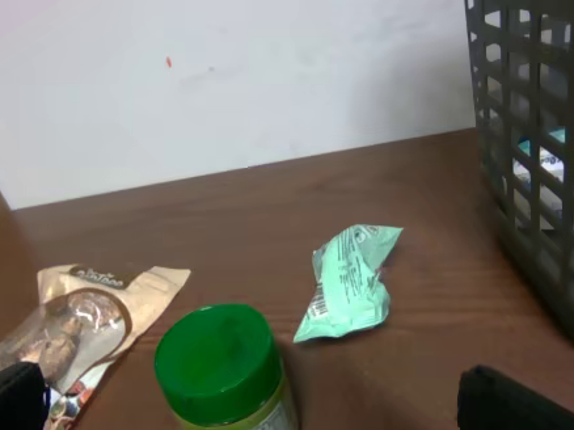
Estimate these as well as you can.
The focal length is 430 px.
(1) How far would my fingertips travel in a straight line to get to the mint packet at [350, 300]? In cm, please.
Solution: The mint packet at [350, 300] lies roughly 21.0 cm from the fingertips.
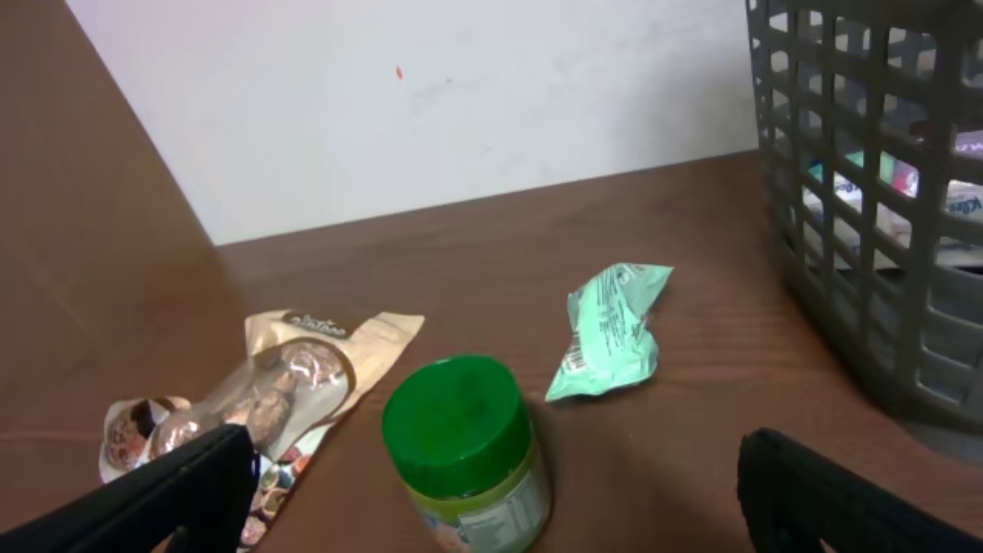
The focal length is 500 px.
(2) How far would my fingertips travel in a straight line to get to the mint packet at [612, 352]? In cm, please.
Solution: The mint packet at [612, 352] lies roughly 21.0 cm from the fingertips.
